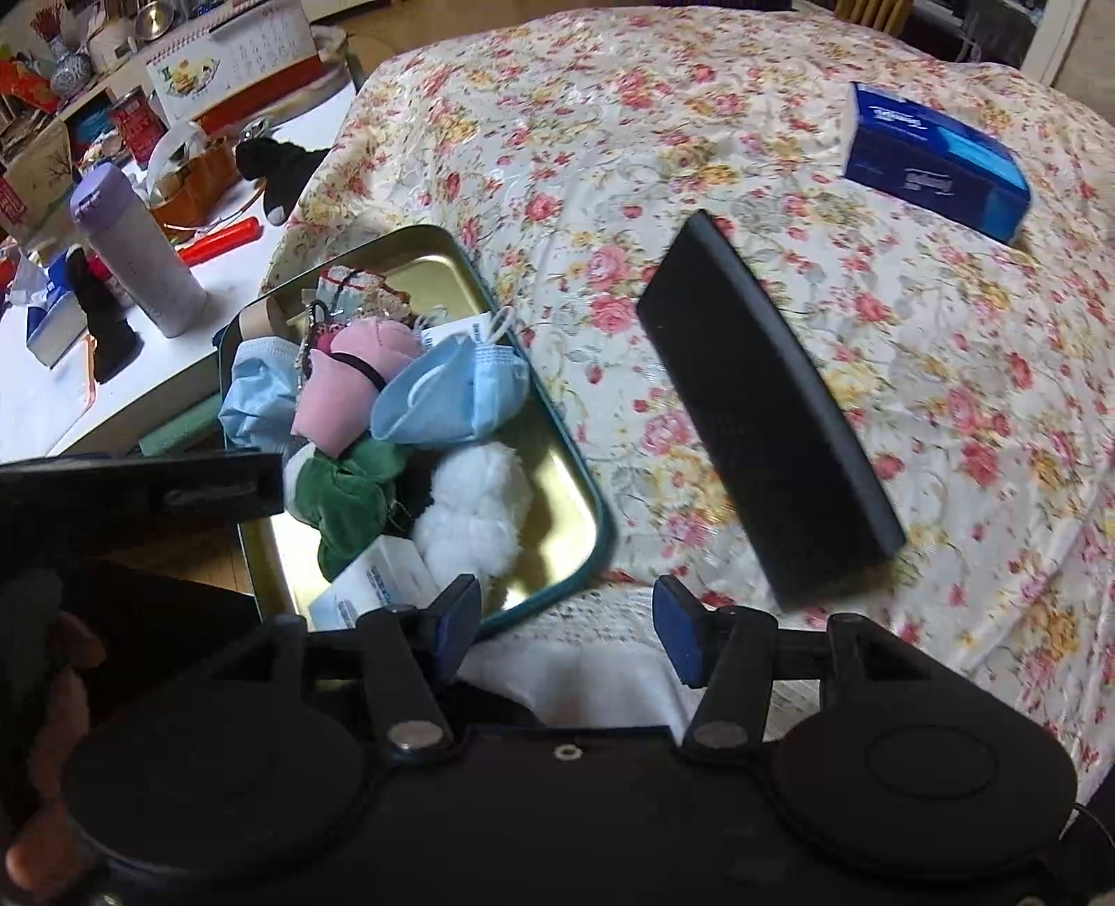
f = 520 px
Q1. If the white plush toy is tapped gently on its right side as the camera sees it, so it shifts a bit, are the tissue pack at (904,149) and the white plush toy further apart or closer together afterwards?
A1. Further apart.

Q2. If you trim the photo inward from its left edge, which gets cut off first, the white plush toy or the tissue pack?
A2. The white plush toy.

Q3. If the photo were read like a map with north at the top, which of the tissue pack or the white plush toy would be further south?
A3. The white plush toy.

